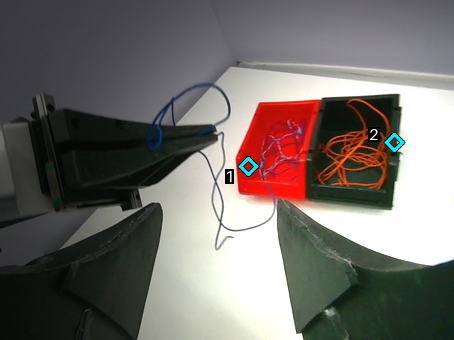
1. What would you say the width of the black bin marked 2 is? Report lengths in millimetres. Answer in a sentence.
The width of the black bin marked 2 is 118 millimeters.
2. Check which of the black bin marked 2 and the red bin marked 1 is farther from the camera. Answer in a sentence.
From the camera's viewpoint, the farther of the black bin marked 2 and the red bin marked 1 is the red bin.
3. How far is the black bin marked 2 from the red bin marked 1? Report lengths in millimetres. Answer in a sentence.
The actual distance between the black bin marked 2 and the red bin marked 1 is close to 230 millimeters.
